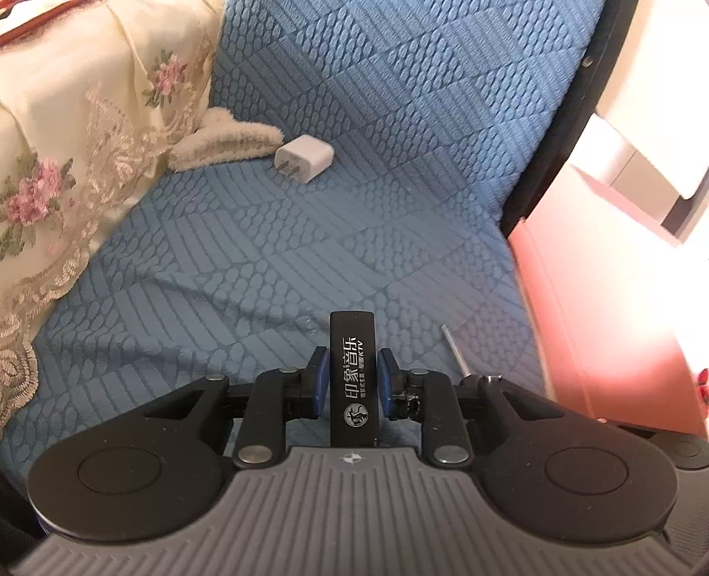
Input: What's the distance to the matt black plastic stick at pixel 353,378 from the camera position?
Output: 5.0 inches
Input: Tell me the distance from the viewpoint to the surface at 267,64.
Output: 11.2 inches
Input: Judge whether the surface at 243,69 lies more than 7 inches away from the camera. Return a boolean.
Output: True
Input: Range to the surface at 198,213?
Output: 9.1 inches
